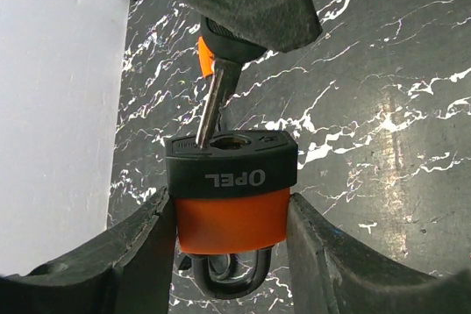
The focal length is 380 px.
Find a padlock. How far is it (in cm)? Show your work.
Position in the image: (230, 179)
Endpoints: (229, 130), (240, 252)
Span in the image = sqrt((240 - 229)^2 + (252 - 130)^2) = 122 px
Real span: about 4.3 cm
Distance = focal length * real span / span in the image = 380 * 4.3 / 122 = 13.4 cm
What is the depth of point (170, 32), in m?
0.650
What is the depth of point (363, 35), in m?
0.331
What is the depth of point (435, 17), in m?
0.282
